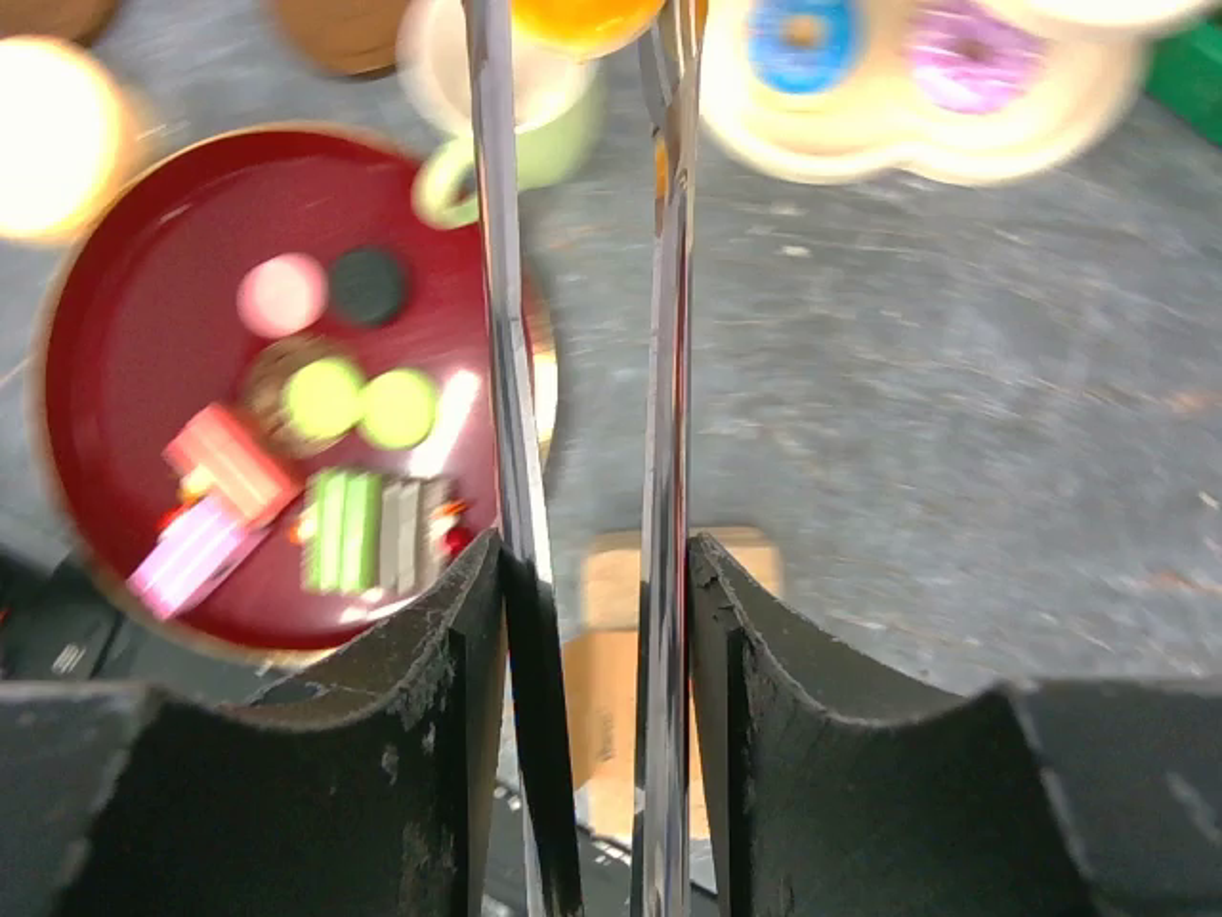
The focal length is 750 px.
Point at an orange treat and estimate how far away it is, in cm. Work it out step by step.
Pixel: (214, 449)
Edge pixels: (187, 425), (277, 515)
Size in the image = sqrt((277 - 187)^2 + (515 - 425)^2) = 127 px
Actual size: about 7.0 cm
Distance = focal length * actual size / size in the image = 750 * 7.0 / 127 = 41.3 cm
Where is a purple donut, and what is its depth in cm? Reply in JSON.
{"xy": [974, 62], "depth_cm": 38.4}
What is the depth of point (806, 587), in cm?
42.5
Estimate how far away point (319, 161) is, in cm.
43.8
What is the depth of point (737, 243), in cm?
42.7
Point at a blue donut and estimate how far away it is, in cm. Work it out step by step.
Pixel: (791, 67)
Edge pixels: (749, 46), (860, 46)
Size in the image = 860 - 749 = 111 px
Actual size: about 5.8 cm
Distance = focal length * actual size / size in the image = 750 * 5.8 / 111 = 39.2 cm
